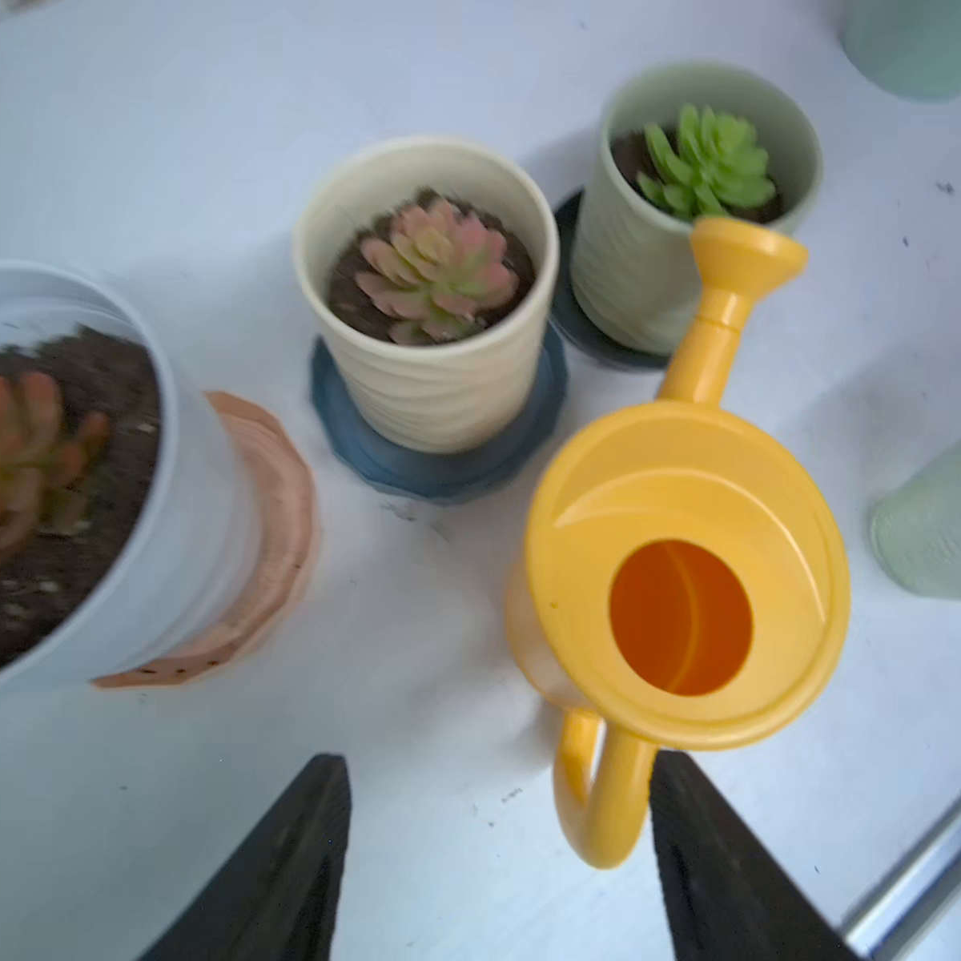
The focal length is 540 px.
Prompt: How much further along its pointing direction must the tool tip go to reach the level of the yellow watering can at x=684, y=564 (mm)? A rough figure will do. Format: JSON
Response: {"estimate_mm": 72}

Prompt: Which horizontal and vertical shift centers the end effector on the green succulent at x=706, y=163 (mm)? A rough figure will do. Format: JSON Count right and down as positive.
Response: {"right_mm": 91, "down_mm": -95}

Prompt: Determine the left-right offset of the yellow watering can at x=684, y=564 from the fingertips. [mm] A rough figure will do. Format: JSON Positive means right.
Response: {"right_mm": 55}

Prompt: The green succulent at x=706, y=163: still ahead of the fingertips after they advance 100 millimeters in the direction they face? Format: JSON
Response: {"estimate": true}

